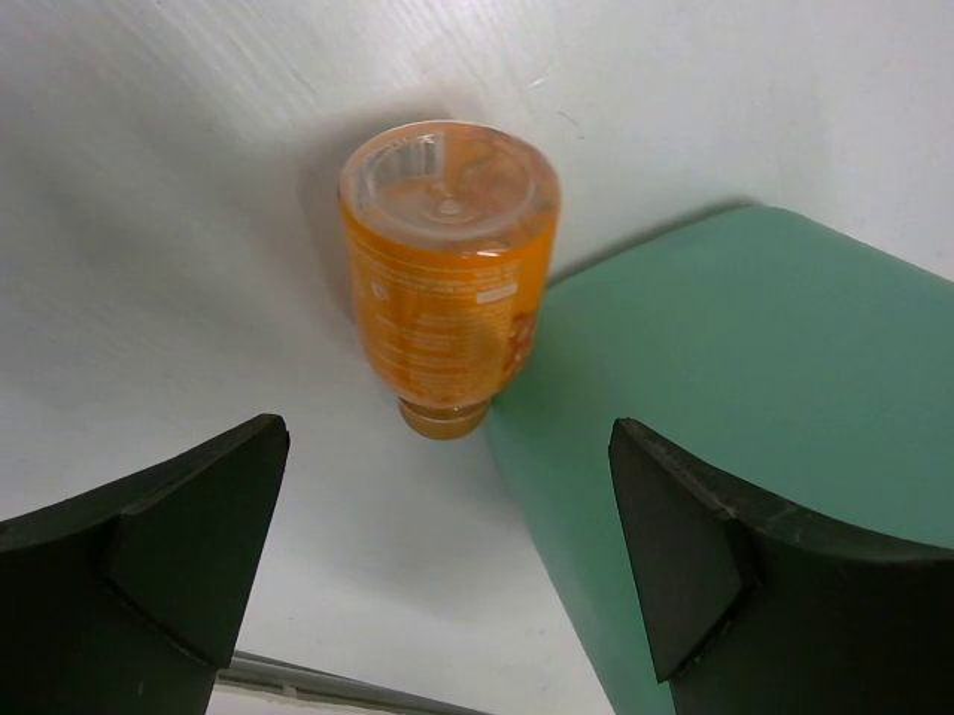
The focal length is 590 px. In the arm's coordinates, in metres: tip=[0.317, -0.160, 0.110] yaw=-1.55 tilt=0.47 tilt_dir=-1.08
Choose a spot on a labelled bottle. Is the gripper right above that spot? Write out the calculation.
Labelled bottle: pixel (449, 201)
Spot straight below the gripper: (395, 344)
Error right in the image ≈ 0.023 m
Error up in the image ≈ 0.038 m
Image right, in the arm's axes = (cos(yaw), sin(yaw)) = (cos(-1.55), sin(-1.55)) = (0.021, -1.000)
Image up, in the arm's axes = (-sin(yaw), cos(yaw)) = (1.000, 0.021)
Move = error right × image right + error up × image up = 0.023 × (0.021, -1.000) + 0.038 × (1.000, 0.021) = (0.038, -0.022) m
New position = tip + move = (0.317, -0.160) + (0.038, -0.022) = (0.355, -0.182) m
Distance to move = √(0.038² + (-0.022)²) = 0.044 m
Lined up (within 0.02 m)? 0.044 ≥ 0.02, so no
